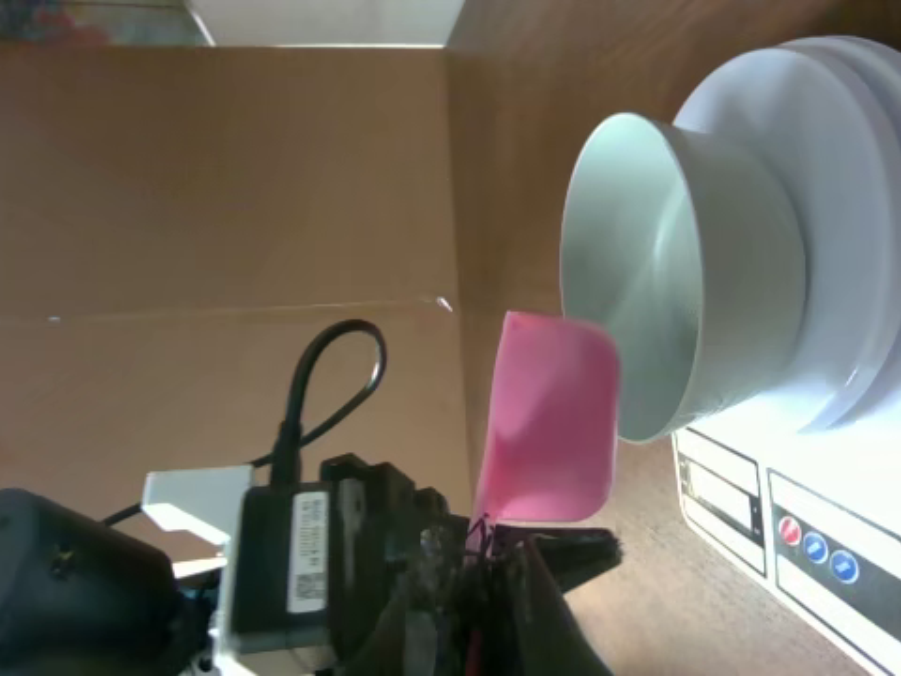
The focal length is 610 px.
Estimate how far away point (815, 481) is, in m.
0.22
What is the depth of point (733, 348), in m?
0.18
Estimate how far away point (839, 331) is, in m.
0.18
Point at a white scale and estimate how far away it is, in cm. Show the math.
Pixel: (823, 470)
Edge pixels: (832, 38), (832, 641)
Size in pixels = 641 − 38 = 603 px
Physical size ≈ 21.6 cm
Distance from the camera = focal length × physical size ÷ size in pixels = 610 × 21.6 ÷ 603 = 21.9 cm
